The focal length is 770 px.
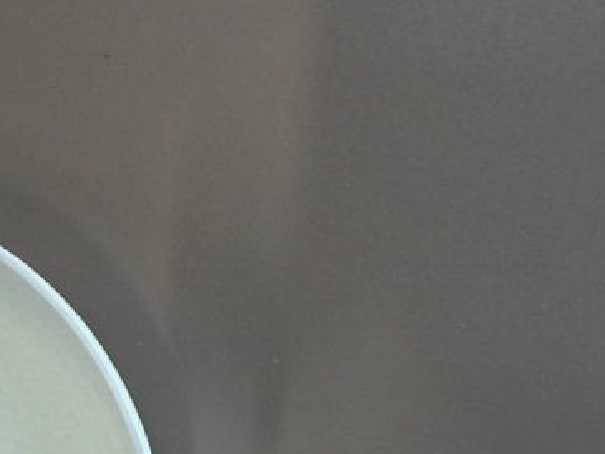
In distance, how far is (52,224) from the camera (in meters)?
0.24

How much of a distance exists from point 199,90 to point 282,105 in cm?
2.7

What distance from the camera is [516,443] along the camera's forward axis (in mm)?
215

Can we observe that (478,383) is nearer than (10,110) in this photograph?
Yes

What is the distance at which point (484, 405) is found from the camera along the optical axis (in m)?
0.22

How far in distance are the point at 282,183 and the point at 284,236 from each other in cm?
1.6

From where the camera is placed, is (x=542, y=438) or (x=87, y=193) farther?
(x=87, y=193)

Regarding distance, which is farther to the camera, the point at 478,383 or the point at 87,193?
the point at 87,193

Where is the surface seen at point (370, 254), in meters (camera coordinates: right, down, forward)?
(0.020, 0.008, 0.226)

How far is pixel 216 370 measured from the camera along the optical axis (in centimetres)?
23.2

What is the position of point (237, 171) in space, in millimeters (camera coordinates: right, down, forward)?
(-20, -17, 235)

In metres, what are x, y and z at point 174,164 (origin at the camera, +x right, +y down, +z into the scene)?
(-0.039, -0.019, 0.239)

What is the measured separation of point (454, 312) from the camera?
221mm

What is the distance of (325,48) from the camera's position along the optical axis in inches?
9.16

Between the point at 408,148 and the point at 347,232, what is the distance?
1.22 inches

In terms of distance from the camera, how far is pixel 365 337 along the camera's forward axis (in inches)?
8.85

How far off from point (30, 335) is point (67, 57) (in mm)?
88

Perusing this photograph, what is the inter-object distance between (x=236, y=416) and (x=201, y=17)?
123 mm

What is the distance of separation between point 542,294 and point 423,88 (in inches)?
2.74

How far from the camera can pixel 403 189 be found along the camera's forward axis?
226mm

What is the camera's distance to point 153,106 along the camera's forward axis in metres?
0.24
